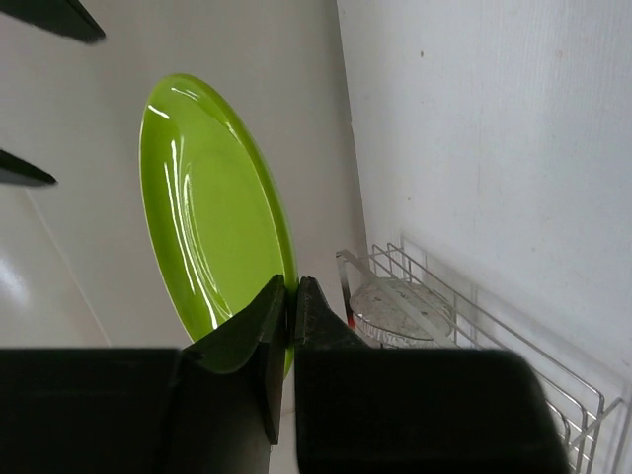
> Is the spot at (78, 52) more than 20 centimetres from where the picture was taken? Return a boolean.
true
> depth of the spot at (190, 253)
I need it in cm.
approx. 23.0 centimetres
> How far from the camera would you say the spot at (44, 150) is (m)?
approx. 0.555 metres
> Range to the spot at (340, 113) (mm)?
approx. 693 millimetres
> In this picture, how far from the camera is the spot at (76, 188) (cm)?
approx. 58.7 centimetres
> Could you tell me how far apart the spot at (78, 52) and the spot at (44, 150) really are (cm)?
approx. 14.6 centimetres
